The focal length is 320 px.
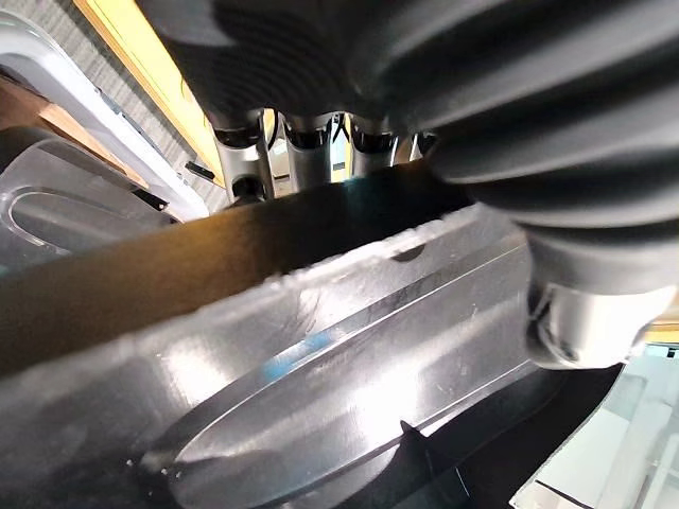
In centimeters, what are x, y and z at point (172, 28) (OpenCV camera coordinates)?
(-3.1, -4.2, 5.7)

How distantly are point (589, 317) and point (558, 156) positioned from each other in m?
0.041

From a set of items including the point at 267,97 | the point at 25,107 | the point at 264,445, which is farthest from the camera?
the point at 25,107

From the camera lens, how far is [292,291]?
6.7 cm

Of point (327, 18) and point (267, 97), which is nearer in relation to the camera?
point (327, 18)

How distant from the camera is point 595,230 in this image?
0.060 m

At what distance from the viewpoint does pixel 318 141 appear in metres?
0.103

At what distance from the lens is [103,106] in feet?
1.097

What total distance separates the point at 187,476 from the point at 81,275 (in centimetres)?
8.7

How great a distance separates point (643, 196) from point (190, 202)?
1.944ft

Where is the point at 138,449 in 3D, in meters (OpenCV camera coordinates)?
(-0.057, 0.050, 0.087)

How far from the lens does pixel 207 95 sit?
72 millimetres

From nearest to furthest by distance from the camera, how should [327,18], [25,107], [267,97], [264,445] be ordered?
[327,18] < [267,97] < [264,445] < [25,107]

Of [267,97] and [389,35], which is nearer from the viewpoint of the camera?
[389,35]

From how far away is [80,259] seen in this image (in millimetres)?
66

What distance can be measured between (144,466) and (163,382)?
0.132ft

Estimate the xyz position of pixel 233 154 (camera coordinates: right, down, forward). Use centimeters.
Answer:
(-3.9, -3.8, 10.9)

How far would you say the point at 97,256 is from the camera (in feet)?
0.216

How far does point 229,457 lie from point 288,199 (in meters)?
0.106

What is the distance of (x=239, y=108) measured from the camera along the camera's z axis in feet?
0.252

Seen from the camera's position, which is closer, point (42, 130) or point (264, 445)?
point (264, 445)

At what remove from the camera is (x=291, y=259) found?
6.5 centimetres
